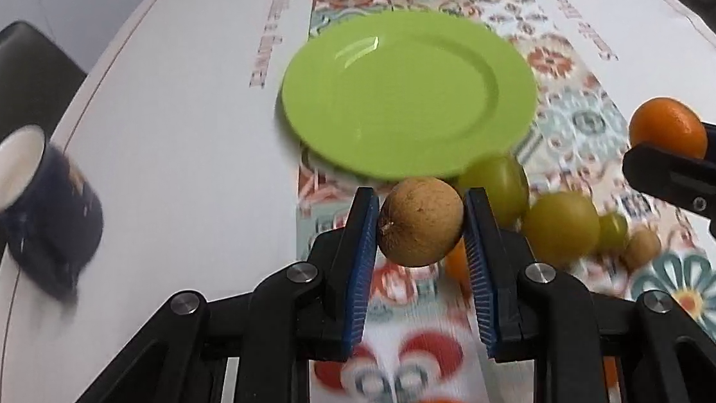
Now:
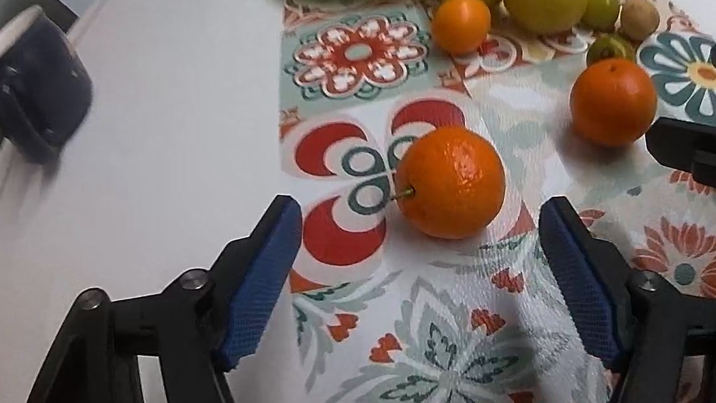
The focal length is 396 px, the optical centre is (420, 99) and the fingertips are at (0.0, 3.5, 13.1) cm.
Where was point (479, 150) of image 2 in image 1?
out of view
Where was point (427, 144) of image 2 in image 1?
out of view
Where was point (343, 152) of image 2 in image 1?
[356, 373]
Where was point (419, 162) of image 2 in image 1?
out of view
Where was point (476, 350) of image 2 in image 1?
out of view
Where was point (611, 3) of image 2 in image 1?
[620, 232]
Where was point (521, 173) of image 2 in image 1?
out of view
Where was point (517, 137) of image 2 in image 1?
[506, 377]
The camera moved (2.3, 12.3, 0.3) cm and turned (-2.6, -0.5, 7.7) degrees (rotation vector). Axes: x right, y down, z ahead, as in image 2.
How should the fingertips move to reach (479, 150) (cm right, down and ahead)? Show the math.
Match in image 1: out of view, so can't triangulate
Depth ~ 13.7 cm
Right of the camera = (x - centre x) * depth / focal length = (479 - 420) * 13.7 / 396 = 2.0 cm
Down from the camera = (y - centre y) * depth / focal length = (150 - 99) * 13.7 / 396 = 1.8 cm
From the fingertips = (right, down, depth) - fingertips = (2.0, 1.8, 13.7) - (0.0, 3.5, 13.1) = (2.0, -1.7, 0.6) cm
Between the fingers? maybe
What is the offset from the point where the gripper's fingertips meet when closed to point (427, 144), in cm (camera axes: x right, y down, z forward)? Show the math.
Match in image 1: out of view, so can't triangulate
Depth ~ 13.9 cm
Right of the camera = (x - centre x) * depth / focal length = (427 - 420) * 13.9 / 396 = 0.2 cm
Down from the camera = (y - centre y) * depth / focal length = (144 - 99) * 13.9 / 396 = 1.6 cm
From the fingertips = (right, down, depth) - fingertips = (0.2, 1.6, 13.9) - (0.0, 3.5, 13.1) = (0.2, -1.9, 0.8) cm
Between the fingers? maybe
